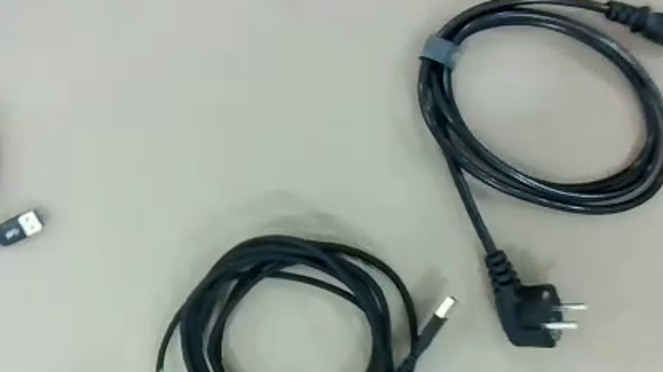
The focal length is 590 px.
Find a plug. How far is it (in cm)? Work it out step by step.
Position in the image: (532, 319)
Endpoints: (505, 331), (536, 284)
Size in pixels = √((536 − 505)² + (331 − 284)²) = 56 px
Real size ≈ 3.2 cm
Distance from the camera = focal length × real size ÷ size in pixels = 590 × 3.2 ÷ 56 = 33.7 cm
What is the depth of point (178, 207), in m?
0.323
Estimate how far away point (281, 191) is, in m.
0.321
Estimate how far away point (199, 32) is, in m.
0.303
